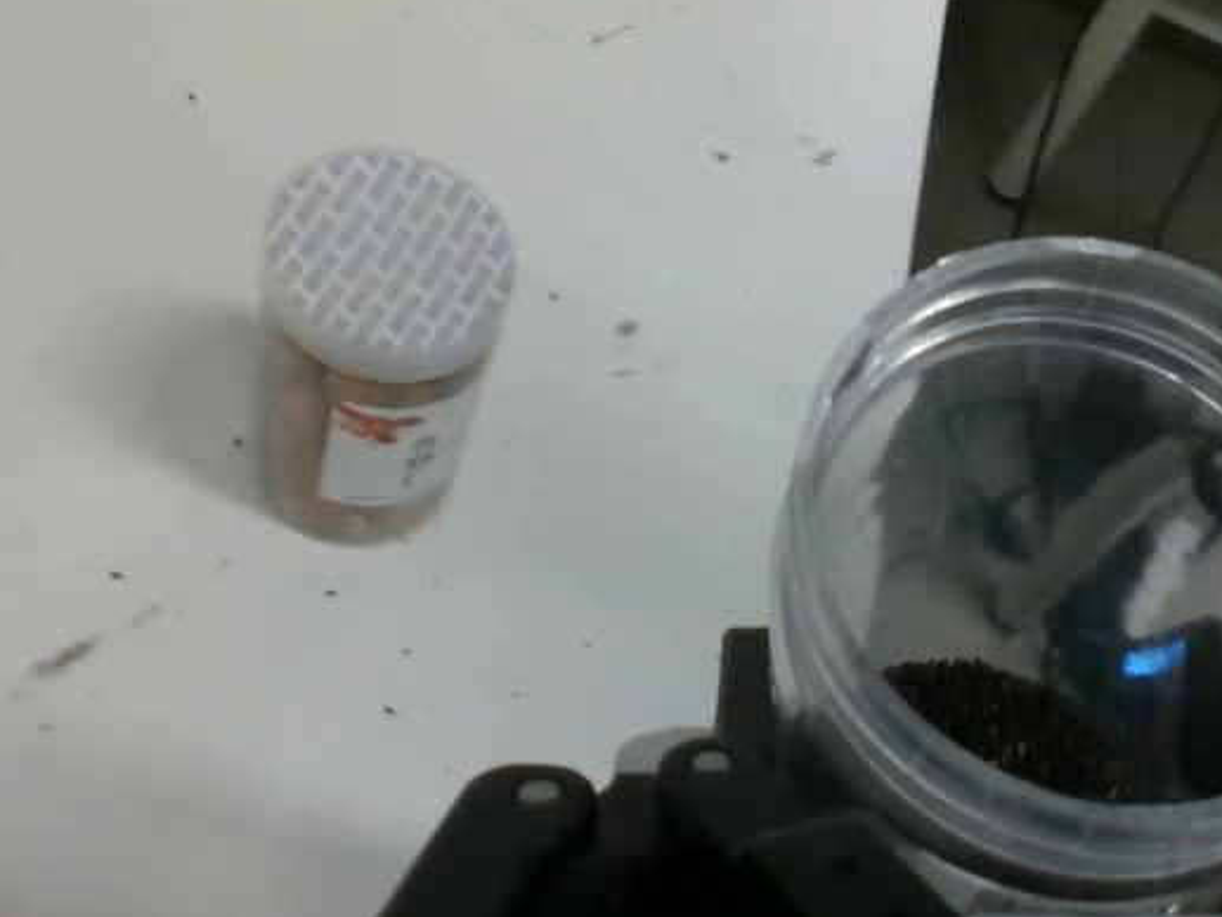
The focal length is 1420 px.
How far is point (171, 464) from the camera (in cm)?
45.5
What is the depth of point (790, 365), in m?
0.551
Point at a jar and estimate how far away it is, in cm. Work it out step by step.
Pixel: (386, 251)
Endpoints: (270, 346), (492, 346)
Span in pixels = 492 - 270 = 222 px
Physical span ≈ 5.8 cm
Depth = focal length × physical span / span in pixels = 1420 × 5.8 / 222 = 37.1 cm
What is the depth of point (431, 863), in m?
0.127
